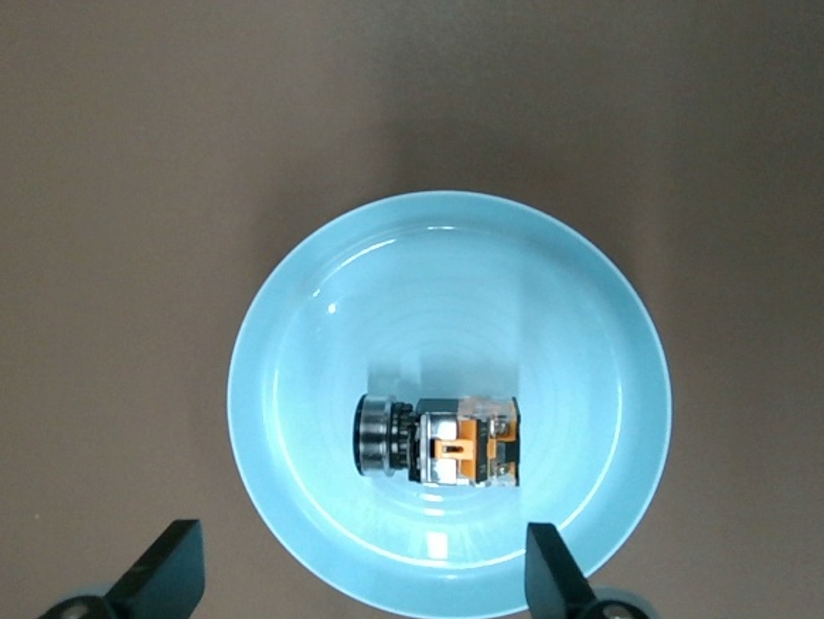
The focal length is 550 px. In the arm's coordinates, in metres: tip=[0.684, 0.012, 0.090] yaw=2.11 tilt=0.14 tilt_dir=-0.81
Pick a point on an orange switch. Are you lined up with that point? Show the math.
Orange switch: pixel (436, 442)
Where the gripper would land: (393, 481)
Error right in the image ≈ 0.019 m
Error up in the image ≈ 0.018 m
Image right, in the arm's axes = (cos(yaw), sin(yaw)) = (cos(2.11), sin(2.11)) = (-0.513, 0.858)
Image up, in the arm's axes = (-sin(yaw), cos(yaw)) = (-0.858, -0.513)
Move = error right · image right + error up · image up = 0.019 · (-0.513, 0.858) + 0.018 · (-0.858, -0.513) = (-0.025, 0.007) m
Goal = tip + move = (0.684, 0.012) + (-0.025, 0.007) = (0.659, 0.019) m
Length of the move = √((-0.025)² + 0.007²) = 0.026 m
Lined up (within 0.02 m)? 0.026 ≥ 0.02, so no
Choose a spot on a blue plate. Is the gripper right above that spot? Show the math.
Blue plate: pixel (295, 312)
Where the gripper would land: (393, 481)
Error right in the image ≈ -0.044 m
Error up in the image ≈ 0.068 m
Image right, in the arm's axes = (cos(yaw), sin(yaw)) = (cos(2.11), sin(2.11)) = (-0.513, 0.858)
Image up, in the arm's axes = (-sin(yaw), cos(yaw)) = (-0.858, -0.513)
Move = error right · image right + error up · image up = -0.044 · (-0.513, 0.858) + 0.068 · (-0.858, -0.513) = (-0.036, -0.073) m
Goal = tip + move = (0.684, 0.012) + (-0.036, -0.073) = (0.648, -0.061) m
Length of the move = √((-0.036)² + (-0.073)²) = 0.081 m
Lined up (within 0.02 m)? 0.081 ≥ 0.02, so no
